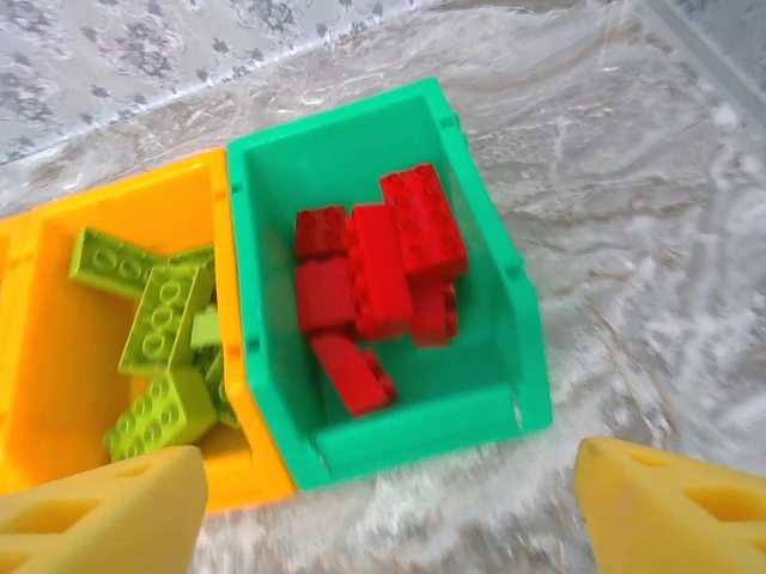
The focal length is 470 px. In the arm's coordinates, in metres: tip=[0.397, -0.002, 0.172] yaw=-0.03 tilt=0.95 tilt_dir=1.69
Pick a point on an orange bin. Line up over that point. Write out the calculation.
Orange bin: at (48, 359)
Spot straight below the gripper: (455, 507)
Offset right in the picture ≈ -0.191 m
Offset up in the picture ≈ 0.068 m
Picture right, in the arm's axes = (cos(yaw), sin(yaw)) = (cos(-0.03), sin(-0.03)) = (1.000, -0.030)
Picture up, in the arm's axes = (-sin(yaw), cos(yaw)) = (0.030, 1.000)
Move = offset right * picture right + offset up * picture up = -0.191 * (1.000, -0.030) + 0.068 * (0.030, 1.000) = (-0.189, 0.074) m
New position = tip + move = (0.397, -0.002) + (-0.189, 0.074) = (0.208, 0.072) m
Distance to move = sqrt((-0.189)^2 + 0.074^2) = 0.203 m
Lined up before the move (within 0.02 m)? 0.203 >= 0.02, so no
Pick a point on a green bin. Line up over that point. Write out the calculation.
Green bin: at (395, 437)
Spot straight below the gripper: (455, 507)
Offset right in the picture ≈ -0.020 m
Offset up in the picture ≈ 0.026 m
Picture right, in the arm's axes = (cos(yaw), sin(yaw)) = (cos(-0.03), sin(-0.03)) = (1.000, -0.030)
Picture up, in the arm's axes = (-sin(yaw), cos(yaw)) = (0.030, 1.000)
Move = offset right * picture right + offset up * picture up = -0.020 * (1.000, -0.030) + 0.026 * (0.030, 1.000) = (-0.019, 0.027) m
New position = tip + move = (0.397, -0.002) + (-0.019, 0.027) = (0.378, 0.025) m
Distance to move = sqrt((-0.019)^2 + 0.027^2) = 0.033 m
Lined up before the move (within 0.02 m)? 0.033 >= 0.02, so no
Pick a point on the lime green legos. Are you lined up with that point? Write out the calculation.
Lime green legos: at (156, 317)
Spot straight below the gripper: (455, 507)
Offset right in the picture ≈ -0.155 m
Offset up in the picture ≈ 0.098 m
Picture right, in the arm's axes = (cos(yaw), sin(yaw)) = (cos(-0.03), sin(-0.03)) = (1.000, -0.030)
Picture up, in the arm's axes = (-sin(yaw), cos(yaw)) = (0.030, 1.000)
Move = offset right * picture right + offset up * picture up = -0.155 * (1.000, -0.030) + 0.098 * (0.030, 1.000) = (-0.152, 0.103) m
New position = tip + move = (0.397, -0.002) + (-0.152, 0.103) = (0.245, 0.101) m
Distance to move = sqrt((-0.152)^2 + 0.103^2) = 0.184 m
Lined up (within 0.02 m)? 0.184 >= 0.02, so no
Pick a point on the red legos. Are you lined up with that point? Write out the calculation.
Red legos: at (383, 275)
Spot straight below the gripper: (455, 507)
Offset right in the picture ≈ -0.021 m
Offset up in the picture ≈ 0.100 m
Picture right, in the arm's axes = (cos(yaw), sin(yaw)) = (cos(-0.03), sin(-0.03)) = (1.000, -0.030)
Picture up, in the arm's axes = (-sin(yaw), cos(yaw)) = (0.030, 1.000)
Move = offset right * picture right + offset up * picture up = -0.021 * (1.000, -0.030) + 0.100 * (0.030, 1.000) = (-0.018, 0.101) m
New position = tip + move = (0.397, -0.002) + (-0.018, 0.101) = (0.379, 0.099) m
Distance to move = sqrt((-0.018)^2 + 0.101^2) = 0.103 m
Lined up (within 0.02 m)? 0.103 >= 0.02, so no
